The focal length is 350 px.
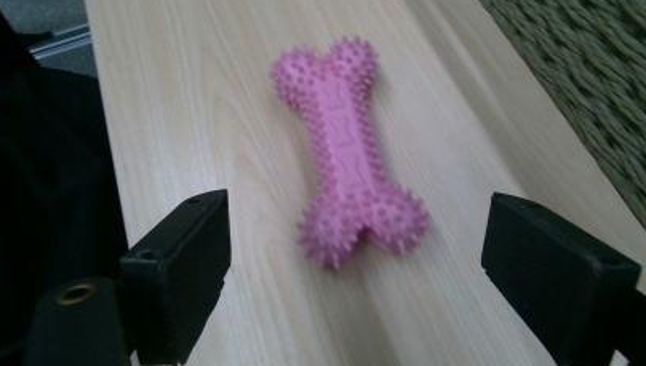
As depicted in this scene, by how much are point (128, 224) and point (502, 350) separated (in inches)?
7.61

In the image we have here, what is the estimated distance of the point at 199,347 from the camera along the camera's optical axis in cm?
16.1

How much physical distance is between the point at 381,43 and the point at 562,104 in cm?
10.7

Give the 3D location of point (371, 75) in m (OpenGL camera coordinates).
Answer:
(0.026, 0.057, -0.185)

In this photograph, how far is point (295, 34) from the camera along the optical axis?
0.22m

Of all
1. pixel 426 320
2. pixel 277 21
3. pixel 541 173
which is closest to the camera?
pixel 426 320

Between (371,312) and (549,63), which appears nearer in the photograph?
(371,312)

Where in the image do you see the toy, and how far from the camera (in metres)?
[347,149], 0.161 metres

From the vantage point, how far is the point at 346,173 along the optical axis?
0.515 feet

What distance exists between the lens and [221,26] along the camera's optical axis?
9.03 inches

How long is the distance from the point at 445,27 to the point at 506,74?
4.7cm

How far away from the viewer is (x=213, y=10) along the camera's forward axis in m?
0.23

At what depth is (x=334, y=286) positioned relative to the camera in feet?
0.55

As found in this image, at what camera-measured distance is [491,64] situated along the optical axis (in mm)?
203

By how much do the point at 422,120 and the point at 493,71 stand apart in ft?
0.17

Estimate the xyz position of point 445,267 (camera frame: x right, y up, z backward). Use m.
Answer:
(0.059, -0.041, -0.166)

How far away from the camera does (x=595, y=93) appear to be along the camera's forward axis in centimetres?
16.5

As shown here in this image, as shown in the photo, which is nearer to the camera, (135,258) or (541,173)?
(135,258)
